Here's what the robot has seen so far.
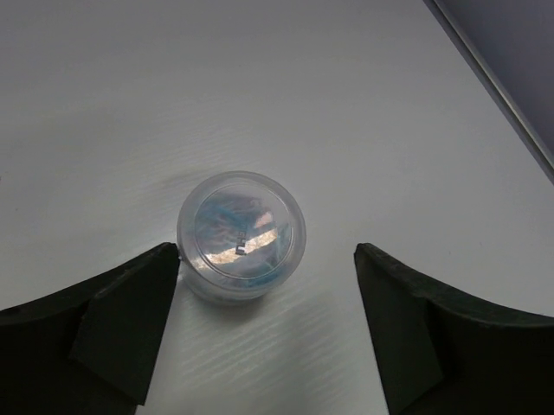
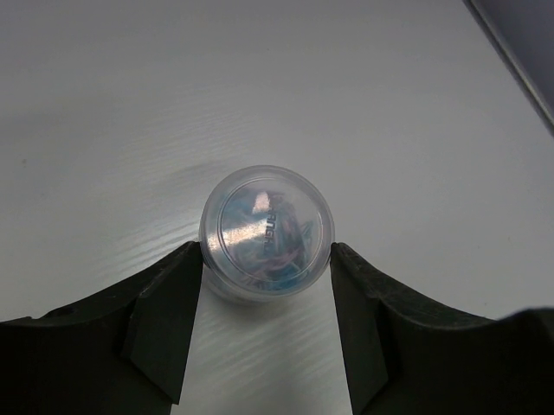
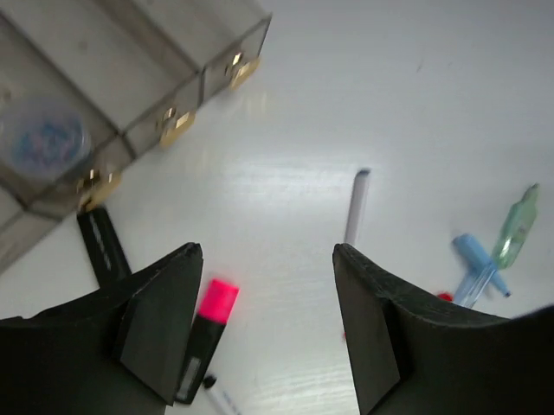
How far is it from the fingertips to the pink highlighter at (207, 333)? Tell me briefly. I'd put it at 0.163 m.
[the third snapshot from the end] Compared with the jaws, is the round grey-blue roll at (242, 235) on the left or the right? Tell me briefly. Confirmed: left.
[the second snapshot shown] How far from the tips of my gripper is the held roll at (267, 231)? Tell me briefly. roughly 0.013 m
